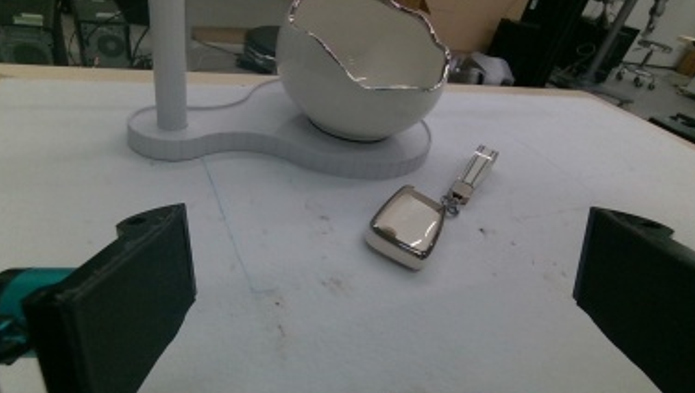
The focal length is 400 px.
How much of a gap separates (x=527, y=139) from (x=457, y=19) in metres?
3.10

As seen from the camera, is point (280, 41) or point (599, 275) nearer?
point (599, 275)

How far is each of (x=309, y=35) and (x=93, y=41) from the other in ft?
4.86

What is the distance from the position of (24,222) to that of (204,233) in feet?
0.29

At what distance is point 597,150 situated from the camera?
478 mm

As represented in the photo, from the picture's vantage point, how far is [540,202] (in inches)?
13.45

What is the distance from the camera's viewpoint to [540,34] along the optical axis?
1427mm

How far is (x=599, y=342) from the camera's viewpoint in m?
0.22

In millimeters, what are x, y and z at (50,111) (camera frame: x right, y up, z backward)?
(-218, 63, -291)

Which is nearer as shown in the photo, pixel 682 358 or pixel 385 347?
pixel 682 358

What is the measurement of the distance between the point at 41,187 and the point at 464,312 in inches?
9.76

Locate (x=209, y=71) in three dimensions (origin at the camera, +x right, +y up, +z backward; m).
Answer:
(-0.723, 0.661, -2.100)

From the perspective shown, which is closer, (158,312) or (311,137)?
(158,312)

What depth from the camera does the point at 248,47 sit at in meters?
1.18

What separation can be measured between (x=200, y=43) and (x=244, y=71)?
0.44m

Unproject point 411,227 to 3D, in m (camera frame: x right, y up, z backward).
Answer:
(0.039, -0.019, -0.247)

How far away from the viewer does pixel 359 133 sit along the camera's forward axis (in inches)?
12.07

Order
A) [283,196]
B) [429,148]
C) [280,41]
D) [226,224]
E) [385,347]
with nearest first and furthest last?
[385,347], [226,224], [283,196], [280,41], [429,148]

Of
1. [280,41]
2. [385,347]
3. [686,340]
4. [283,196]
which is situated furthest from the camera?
[280,41]

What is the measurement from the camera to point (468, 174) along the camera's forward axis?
32.5 cm

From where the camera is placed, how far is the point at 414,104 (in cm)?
29.2

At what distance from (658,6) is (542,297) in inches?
165.12

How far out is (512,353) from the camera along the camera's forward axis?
20.3cm
